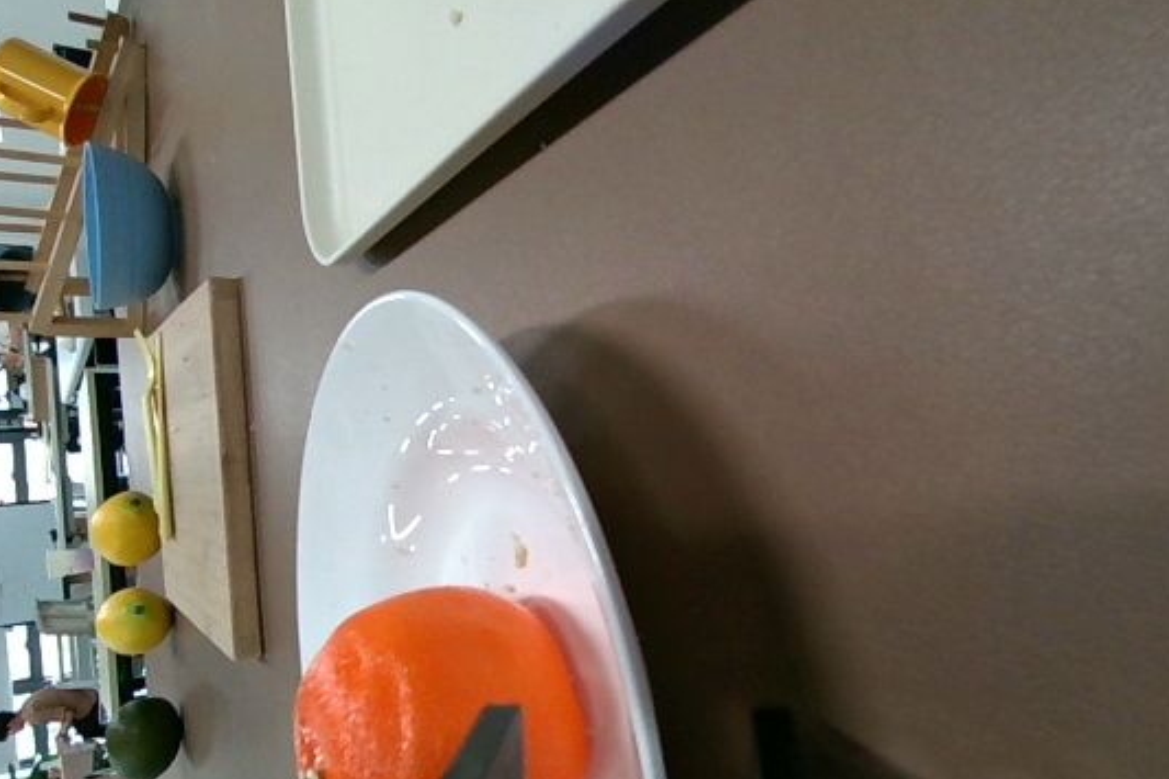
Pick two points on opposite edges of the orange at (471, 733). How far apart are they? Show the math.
Actual size: about 6.9 cm
Endpoints: (298, 689), (591, 764)
Size in the image = sqrt((591 - 298)^2 + (764 - 689)^2) = 302 px
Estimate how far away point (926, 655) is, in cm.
13.4
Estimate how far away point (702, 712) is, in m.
0.179
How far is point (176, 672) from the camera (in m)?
0.867
